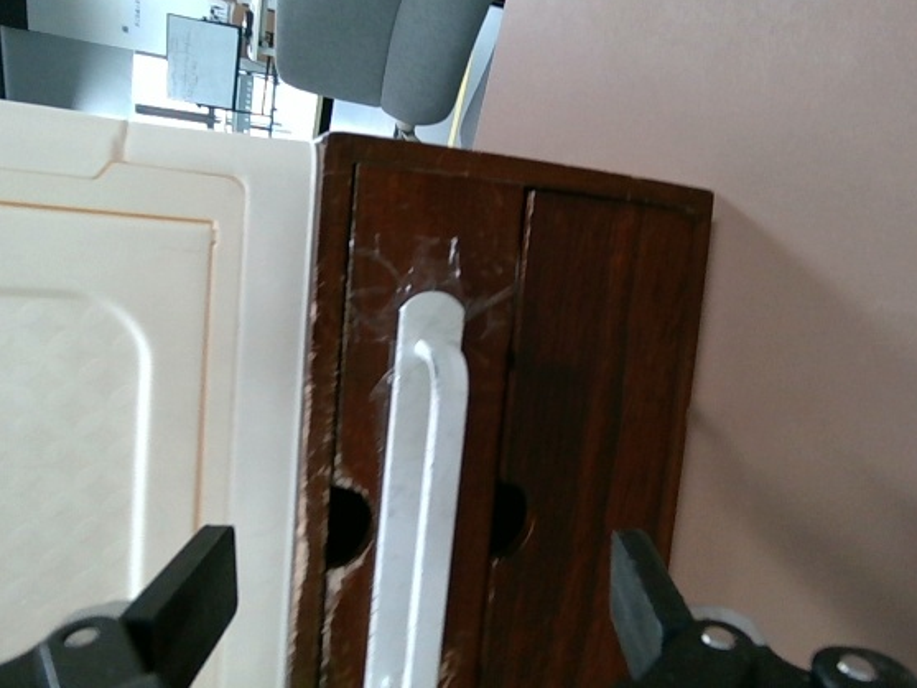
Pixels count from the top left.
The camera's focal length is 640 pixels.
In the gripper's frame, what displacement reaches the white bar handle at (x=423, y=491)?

0.5 cm left, 4.4 cm down, 9.9 cm forward

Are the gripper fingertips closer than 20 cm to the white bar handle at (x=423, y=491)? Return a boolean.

True

